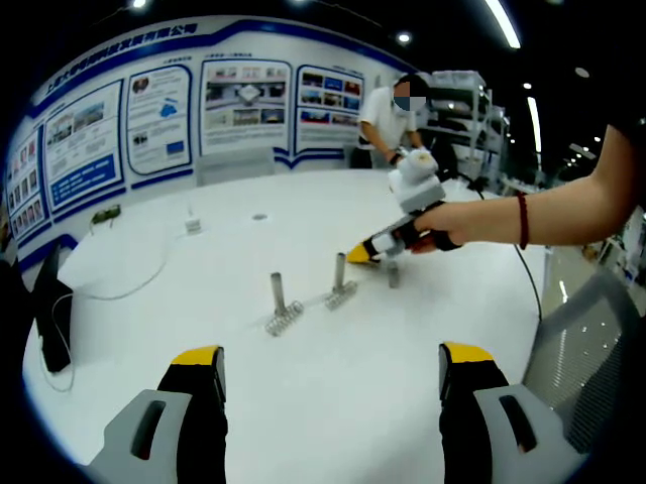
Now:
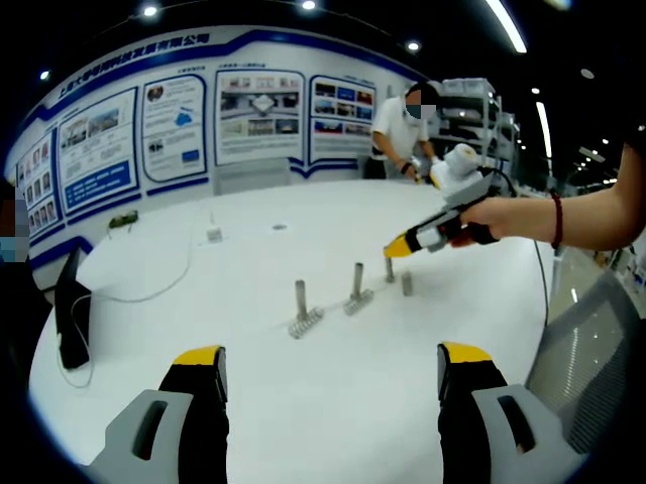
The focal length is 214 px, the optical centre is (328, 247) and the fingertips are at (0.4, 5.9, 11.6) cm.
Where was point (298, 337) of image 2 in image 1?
[276, 334]
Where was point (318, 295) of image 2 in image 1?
[297, 289]
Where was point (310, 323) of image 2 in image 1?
[288, 319]
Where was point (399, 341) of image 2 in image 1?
[385, 338]
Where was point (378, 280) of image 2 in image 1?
[361, 271]
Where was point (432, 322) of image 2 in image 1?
[420, 317]
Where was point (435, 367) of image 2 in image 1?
[436, 367]
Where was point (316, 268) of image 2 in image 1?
[296, 260]
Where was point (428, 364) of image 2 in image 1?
[417, 363]
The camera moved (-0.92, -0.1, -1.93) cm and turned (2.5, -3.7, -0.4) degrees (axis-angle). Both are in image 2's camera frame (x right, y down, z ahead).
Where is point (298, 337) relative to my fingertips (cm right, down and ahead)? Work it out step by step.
Same point in image 1: (276, 334)
Lens distortion: small
With the camera's turn undone = (276, 334) rotated by (-2.5, 3.7, 0.4) degrees = (289, 343)
Shift in x = 289 - 298 = -9 px, too small to triangulate
Depth by eye: about 24.1 cm
Right of the camera: about -3.6 cm
Down from the camera: about 10.9 cm
From the fingertips = (right, down, depth) - fingertips = (-3.6, 10.9, 24.1) - (0.4, 5.9, 11.6) = (-4.0, 5.0, 12.5) cm
Between the fingers? no
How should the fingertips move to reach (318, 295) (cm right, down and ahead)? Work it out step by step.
Same point in image 1: (297, 289)
Lens distortion: small
With the camera's turn undone = (297, 289) rotated by (-2.5, 3.7, 0.4) degrees = (310, 298)
Shift in x = 310 - 318 = -8 px, too small to triangulate
Depth by eye: about 31.4 cm
Right of the camera: about -1.4 cm
Down from the camera: about 7.2 cm
From the fingertips = (right, down, depth) - fingertips = (-1.4, 7.2, 31.4) - (0.4, 5.9, 11.6) = (-1.8, 1.3, 19.8) cm
Between the fingers? no
